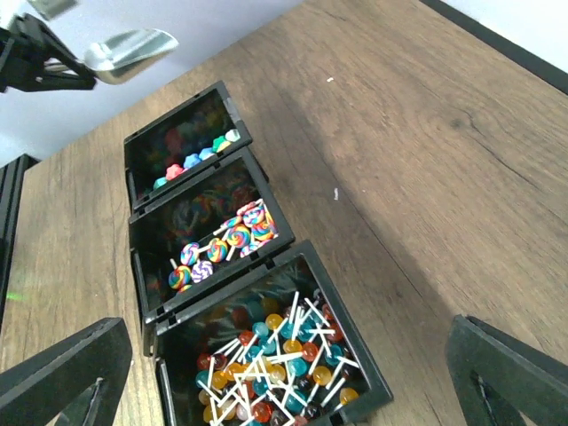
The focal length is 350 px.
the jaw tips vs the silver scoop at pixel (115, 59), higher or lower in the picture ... lower
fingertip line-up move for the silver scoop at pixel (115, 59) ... 21.2 cm to the left, 6.3 cm up
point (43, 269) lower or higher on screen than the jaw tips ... higher
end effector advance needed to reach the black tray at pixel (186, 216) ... 26.1 cm
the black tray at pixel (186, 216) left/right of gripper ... left
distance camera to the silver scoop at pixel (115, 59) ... 42.2 cm
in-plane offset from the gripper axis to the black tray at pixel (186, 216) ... 10.7 cm to the left, 8.9 cm down
